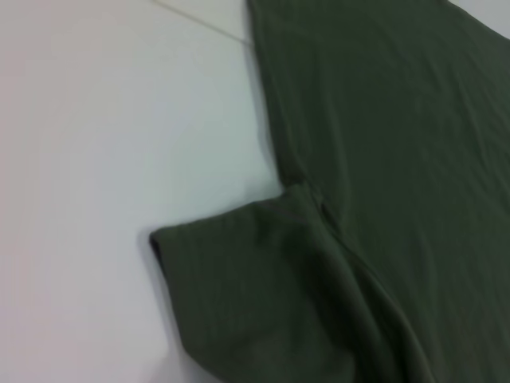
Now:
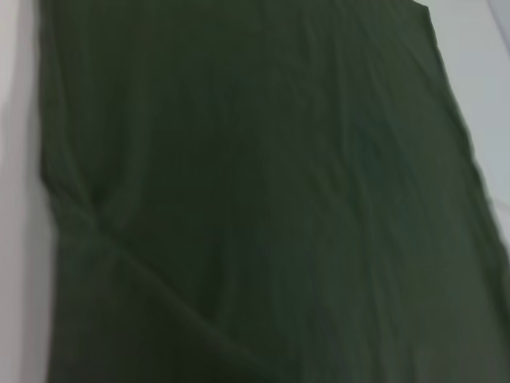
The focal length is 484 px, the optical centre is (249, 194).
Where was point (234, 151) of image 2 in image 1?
[405, 160]
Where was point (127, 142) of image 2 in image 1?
[334, 153]
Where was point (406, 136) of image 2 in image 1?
out of view
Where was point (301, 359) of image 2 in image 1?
[499, 328]
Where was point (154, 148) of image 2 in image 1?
[352, 157]
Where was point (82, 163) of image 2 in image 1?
[311, 167]
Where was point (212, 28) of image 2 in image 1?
[366, 68]
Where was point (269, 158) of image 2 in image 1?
[432, 166]
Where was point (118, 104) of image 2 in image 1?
[321, 126]
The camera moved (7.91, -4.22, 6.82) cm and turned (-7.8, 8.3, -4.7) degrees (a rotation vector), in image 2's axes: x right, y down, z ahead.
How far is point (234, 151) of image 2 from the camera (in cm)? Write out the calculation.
Same point in image 1: (405, 160)
Lens distortion: small
Corrected for the turn = (405, 160) rotated by (7.8, -8.3, 4.7) degrees = (337, 105)
Disparity in x = 337 − 234 = 103 px
Pixels from centre = 337 − 249 = 88 px
Depth = (focal length × move right − pixels from centre × move ahead) / disparity = (484 × 7.91 − 88 × 6.82) / 103 = (3828.44 − 600.16) / 103 = 3228.28 / 103 = 31.3 cm
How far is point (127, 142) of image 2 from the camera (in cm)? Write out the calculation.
Same point in image 1: (334, 153)
Lens distortion: small
Corrected for the turn = (334, 153) rotated by (7.8, -8.3, 4.7) degrees = (270, 91)
Disparity in x = 270 − 127 = 143 px
Pixels from centre = 270 − 249 = 21 px
Depth = (focal length × move right − pixels from centre × move ahead) / disparity = (484 × 7.91 − 21 × 6.82) / 143 = (3828.44 − 143.22) / 143 = 3685.22 / 143 = 25.8 cm
